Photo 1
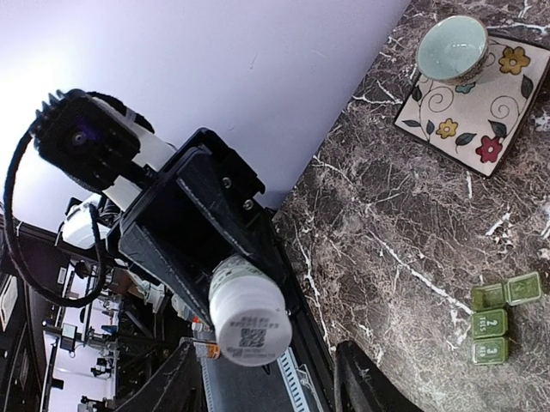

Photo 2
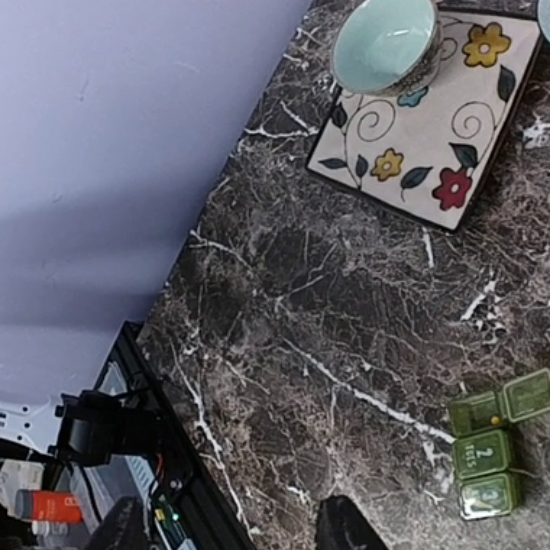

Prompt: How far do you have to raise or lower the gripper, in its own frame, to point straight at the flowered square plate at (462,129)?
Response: up 1.2 inches

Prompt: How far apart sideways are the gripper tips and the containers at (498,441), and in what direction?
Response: right 6.9 inches

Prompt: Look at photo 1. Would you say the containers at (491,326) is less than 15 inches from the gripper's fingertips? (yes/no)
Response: yes

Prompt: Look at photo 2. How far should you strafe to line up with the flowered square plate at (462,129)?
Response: right 7.7 inches

